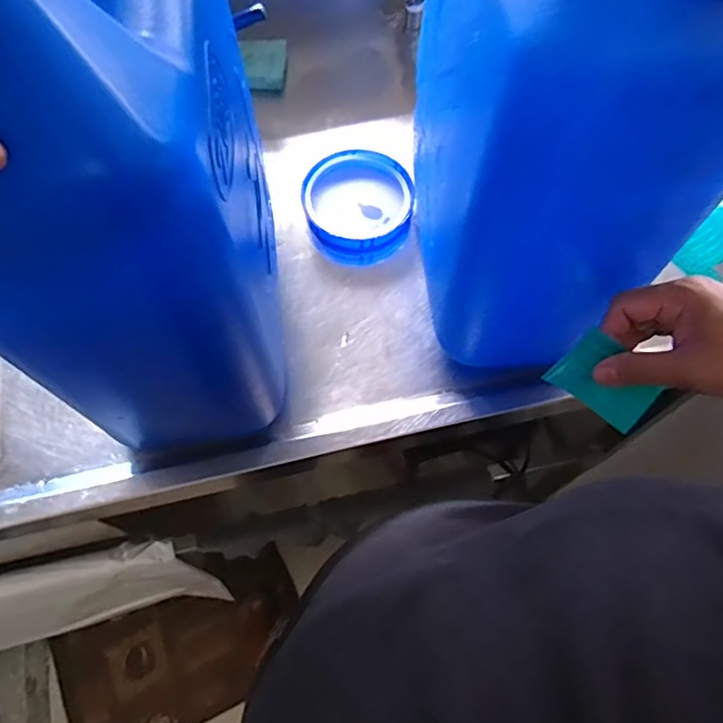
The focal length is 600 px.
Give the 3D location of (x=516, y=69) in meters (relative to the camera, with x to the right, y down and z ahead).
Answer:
(0.078, -0.147, 0.300)

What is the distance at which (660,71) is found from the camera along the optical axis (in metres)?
0.273

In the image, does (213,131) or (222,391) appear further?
(222,391)

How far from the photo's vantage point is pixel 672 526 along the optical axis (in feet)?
0.867

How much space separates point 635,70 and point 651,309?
0.165 m

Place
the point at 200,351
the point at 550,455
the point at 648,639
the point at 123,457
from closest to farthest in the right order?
the point at 648,639, the point at 200,351, the point at 123,457, the point at 550,455

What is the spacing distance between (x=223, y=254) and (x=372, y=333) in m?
0.284

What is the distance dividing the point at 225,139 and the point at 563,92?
179 millimetres

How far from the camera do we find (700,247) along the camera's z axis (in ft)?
2.177

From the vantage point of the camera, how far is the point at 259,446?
1.881 ft

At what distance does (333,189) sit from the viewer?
2.214 feet

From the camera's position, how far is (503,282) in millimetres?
462

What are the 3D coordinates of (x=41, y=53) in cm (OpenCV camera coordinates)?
(-12.1, -11.6, 22.6)

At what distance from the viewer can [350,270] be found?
0.652 meters

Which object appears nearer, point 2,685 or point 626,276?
point 626,276

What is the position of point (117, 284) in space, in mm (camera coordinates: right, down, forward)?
(-126, -40, 311)

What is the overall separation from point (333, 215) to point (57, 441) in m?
0.363

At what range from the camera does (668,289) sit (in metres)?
0.384

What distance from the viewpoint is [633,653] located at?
0.696 ft

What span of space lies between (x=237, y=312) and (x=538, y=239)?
21.4 centimetres

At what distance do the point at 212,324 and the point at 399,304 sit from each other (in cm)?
27.9

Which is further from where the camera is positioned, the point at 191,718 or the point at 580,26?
the point at 191,718

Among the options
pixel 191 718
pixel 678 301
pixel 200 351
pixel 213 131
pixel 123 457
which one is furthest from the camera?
pixel 191 718
